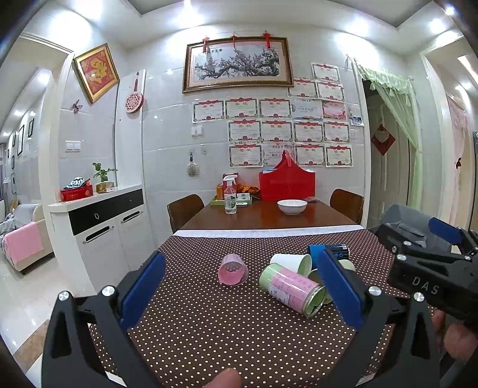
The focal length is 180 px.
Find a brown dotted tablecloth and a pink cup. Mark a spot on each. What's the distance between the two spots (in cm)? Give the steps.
Brown dotted tablecloth: at (209, 328), depth: about 27.5 cm
Pink cup: at (233, 269), depth: about 43.2 cm
Offset in the image plane: about 7.5 cm
Depth offset = 43.2 - 27.5 = 15.7 cm
Total distance = sqrt(offset in the image plane^2 + depth offset^2) = sqrt(7.5^2 + 15.7^2) = 17.4 cm
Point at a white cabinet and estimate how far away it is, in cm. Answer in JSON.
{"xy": [104, 226], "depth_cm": 104.5}
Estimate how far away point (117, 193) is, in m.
1.214
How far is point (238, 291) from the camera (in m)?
0.390
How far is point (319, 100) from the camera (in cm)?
135.7
